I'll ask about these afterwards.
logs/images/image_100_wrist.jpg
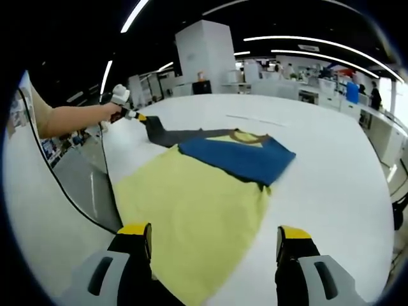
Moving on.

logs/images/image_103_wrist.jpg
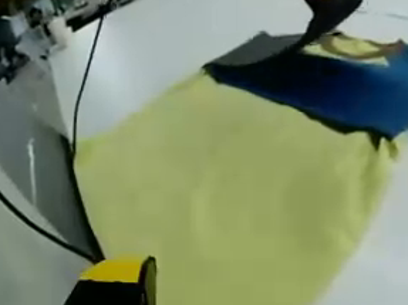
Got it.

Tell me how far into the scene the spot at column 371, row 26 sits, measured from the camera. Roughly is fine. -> Roughly 421mm.
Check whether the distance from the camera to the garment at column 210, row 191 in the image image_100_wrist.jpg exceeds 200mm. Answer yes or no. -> Yes.
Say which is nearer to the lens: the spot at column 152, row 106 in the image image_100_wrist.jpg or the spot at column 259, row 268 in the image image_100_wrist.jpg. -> The spot at column 259, row 268 in the image image_100_wrist.jpg.
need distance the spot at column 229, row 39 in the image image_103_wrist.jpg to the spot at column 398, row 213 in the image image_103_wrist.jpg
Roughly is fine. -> Roughly 479mm.
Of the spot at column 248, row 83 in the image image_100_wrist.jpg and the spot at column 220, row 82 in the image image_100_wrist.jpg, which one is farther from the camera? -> The spot at column 220, row 82 in the image image_100_wrist.jpg.
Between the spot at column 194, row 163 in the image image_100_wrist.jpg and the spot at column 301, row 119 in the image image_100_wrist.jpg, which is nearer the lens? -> The spot at column 194, row 163 in the image image_100_wrist.jpg.
